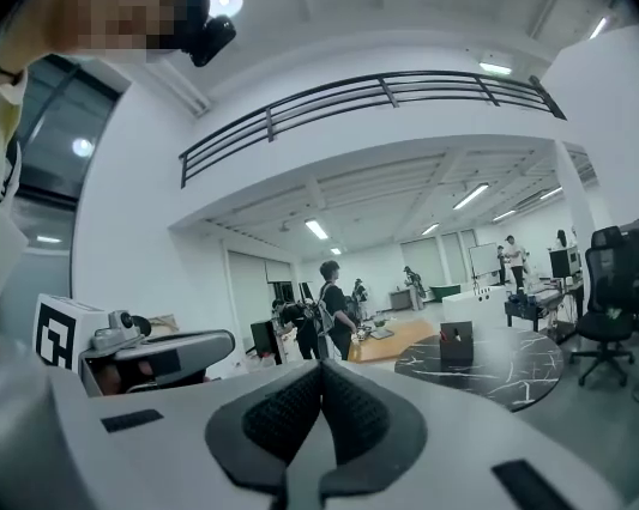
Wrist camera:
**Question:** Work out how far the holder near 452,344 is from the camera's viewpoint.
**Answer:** 0.73 metres

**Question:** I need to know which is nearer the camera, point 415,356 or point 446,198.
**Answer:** point 415,356

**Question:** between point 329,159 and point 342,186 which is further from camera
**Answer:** point 342,186

